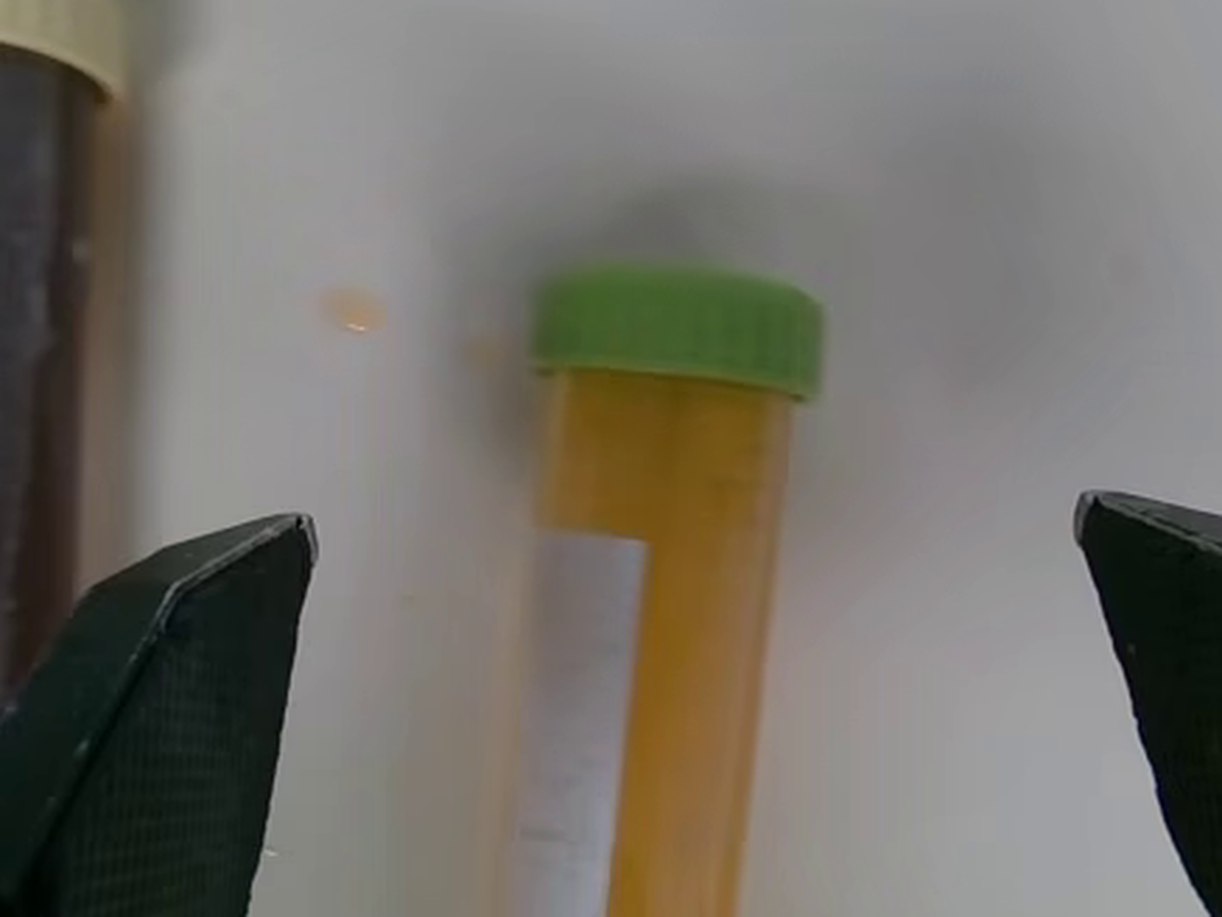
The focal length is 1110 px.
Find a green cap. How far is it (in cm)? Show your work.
Position in the image: (613, 314)
Endpoints: (538, 309), (819, 340)
Apparent size = sqrt((819 - 538)**2 + (340 - 309)**2) = 283 px
True size ~ 3.3 cm
Distance from the camera = focal length * true size / apparent size = 1110 * 3.3 / 283 = 12.9 cm
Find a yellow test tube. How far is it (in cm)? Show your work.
Position in the image: (680, 367)
Endpoints: (523, 683), (760, 700)
Apparent size = sqrt((760 - 523)**2 + (700 - 683)**2) = 238 px
True size ~ 2.8 cm
Distance from the camera = focal length * true size / apparent size = 1110 * 2.8 / 238 = 13.1 cm
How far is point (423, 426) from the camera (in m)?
0.149
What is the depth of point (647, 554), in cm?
12.6
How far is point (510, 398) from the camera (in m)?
0.149
